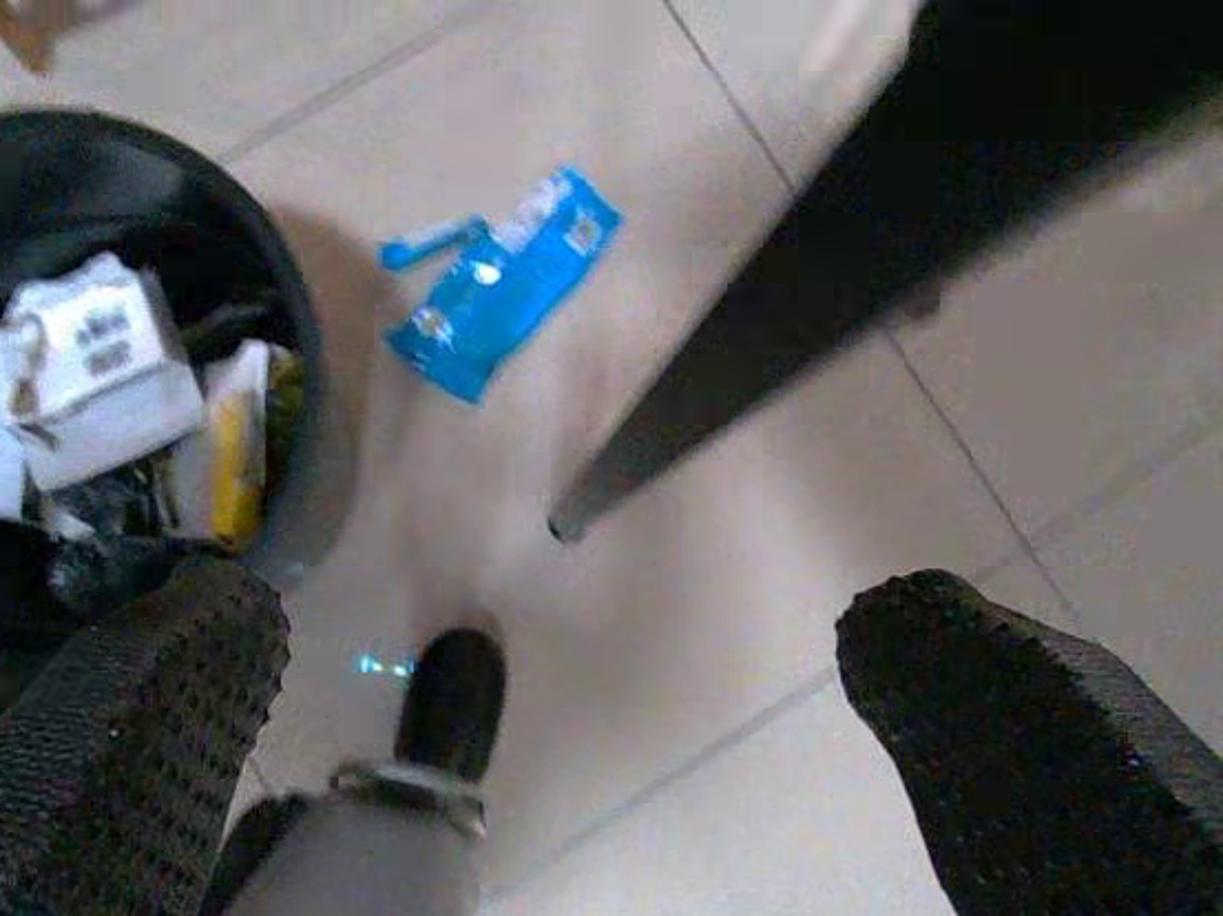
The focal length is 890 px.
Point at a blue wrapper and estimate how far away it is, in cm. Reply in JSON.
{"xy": [498, 277], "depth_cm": 61.6}
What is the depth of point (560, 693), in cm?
63.9
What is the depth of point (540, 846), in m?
0.635
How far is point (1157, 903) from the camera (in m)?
0.062
